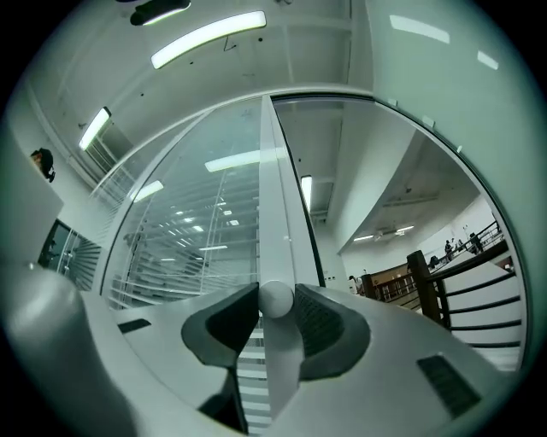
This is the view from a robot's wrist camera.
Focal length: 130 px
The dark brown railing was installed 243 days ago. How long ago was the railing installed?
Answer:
The railing was installed 243 days ago.
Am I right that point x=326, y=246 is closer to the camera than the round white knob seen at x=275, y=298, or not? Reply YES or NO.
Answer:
NO
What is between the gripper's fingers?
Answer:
A round, pale knob is between the gripper's fingers.
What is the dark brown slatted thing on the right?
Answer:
A wooden railing
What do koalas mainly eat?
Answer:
Koalas mainly eat eucalyptus leaves.
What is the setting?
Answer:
It is an indoor space with white walls, glass panels and bright ceiling lights.
